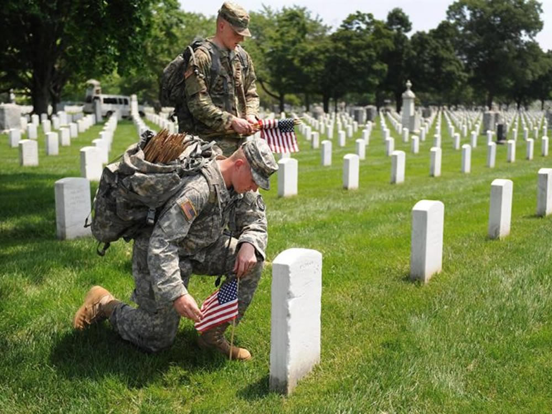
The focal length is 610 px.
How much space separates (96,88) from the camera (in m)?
51.3

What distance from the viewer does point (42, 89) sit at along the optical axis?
1038 inches

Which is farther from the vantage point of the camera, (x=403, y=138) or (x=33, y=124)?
(x=403, y=138)

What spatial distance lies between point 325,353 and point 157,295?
53.7 inches

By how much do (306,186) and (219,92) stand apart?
747 centimetres

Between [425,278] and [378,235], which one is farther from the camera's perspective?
[378,235]

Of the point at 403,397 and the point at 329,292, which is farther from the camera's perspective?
the point at 329,292

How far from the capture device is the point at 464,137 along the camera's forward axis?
32.3 metres

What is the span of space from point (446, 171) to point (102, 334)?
45.9 ft

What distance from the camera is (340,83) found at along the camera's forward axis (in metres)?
57.8

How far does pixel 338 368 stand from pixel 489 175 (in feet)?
41.9

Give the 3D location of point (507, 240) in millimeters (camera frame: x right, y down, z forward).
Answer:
(2881, 417, 7617)

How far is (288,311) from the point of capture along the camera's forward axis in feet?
11.6

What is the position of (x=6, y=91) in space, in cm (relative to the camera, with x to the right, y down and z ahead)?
(-1553, -668, 3525)

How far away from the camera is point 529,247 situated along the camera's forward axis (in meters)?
7.25

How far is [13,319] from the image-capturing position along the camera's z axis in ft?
15.5

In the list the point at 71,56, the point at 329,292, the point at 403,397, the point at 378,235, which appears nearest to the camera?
the point at 403,397

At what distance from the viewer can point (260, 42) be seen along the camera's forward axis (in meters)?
64.5

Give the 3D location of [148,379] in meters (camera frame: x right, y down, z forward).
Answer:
(-0.80, 1.08, 3.82)

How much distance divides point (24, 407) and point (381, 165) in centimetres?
1463

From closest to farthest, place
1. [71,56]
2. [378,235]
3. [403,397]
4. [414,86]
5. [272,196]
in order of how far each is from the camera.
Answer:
1. [403,397]
2. [378,235]
3. [272,196]
4. [71,56]
5. [414,86]

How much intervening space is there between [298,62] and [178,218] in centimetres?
5423

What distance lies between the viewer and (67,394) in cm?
361
